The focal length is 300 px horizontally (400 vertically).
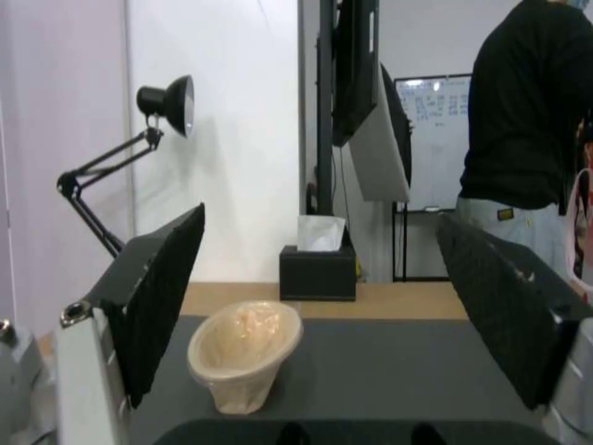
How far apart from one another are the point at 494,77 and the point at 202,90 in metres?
1.036

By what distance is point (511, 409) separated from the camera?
1.246ft

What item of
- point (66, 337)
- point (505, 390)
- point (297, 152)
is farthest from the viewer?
point (297, 152)

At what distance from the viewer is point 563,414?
0.247 feet

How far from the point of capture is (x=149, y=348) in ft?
0.284

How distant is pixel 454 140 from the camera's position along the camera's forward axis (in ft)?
8.785

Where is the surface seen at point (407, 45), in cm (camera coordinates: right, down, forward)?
(104.7, -127.2, 279.5)

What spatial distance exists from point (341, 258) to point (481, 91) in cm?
84.7

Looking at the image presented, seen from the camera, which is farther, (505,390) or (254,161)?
(254,161)

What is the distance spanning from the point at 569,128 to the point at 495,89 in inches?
9.91

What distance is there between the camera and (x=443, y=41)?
2.759m

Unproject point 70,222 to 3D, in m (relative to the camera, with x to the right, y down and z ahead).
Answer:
(-0.718, -0.012, 0.958)

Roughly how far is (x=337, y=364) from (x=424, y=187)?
2.553 metres

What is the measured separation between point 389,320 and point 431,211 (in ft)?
7.630

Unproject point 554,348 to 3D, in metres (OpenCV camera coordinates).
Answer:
(0.065, 0.023, 0.075)

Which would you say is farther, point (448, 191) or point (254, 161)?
point (448, 191)

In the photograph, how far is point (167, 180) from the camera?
951 mm

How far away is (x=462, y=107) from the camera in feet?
8.651

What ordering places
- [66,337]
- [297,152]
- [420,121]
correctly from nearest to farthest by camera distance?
[66,337], [297,152], [420,121]

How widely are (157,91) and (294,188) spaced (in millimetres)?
421

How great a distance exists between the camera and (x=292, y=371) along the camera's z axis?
487 mm

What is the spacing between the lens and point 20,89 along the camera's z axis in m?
0.942

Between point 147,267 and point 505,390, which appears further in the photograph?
point 505,390
